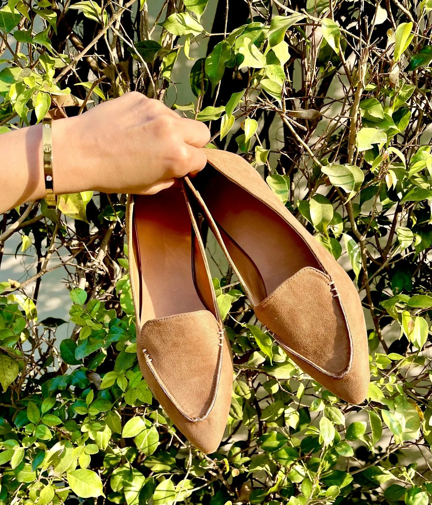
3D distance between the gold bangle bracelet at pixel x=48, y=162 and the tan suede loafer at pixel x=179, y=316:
153 millimeters
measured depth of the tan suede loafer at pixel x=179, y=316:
487 millimeters
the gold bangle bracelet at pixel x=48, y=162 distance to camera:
417 millimeters
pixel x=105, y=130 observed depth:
429 millimeters
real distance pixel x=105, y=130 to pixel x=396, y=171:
283 millimeters
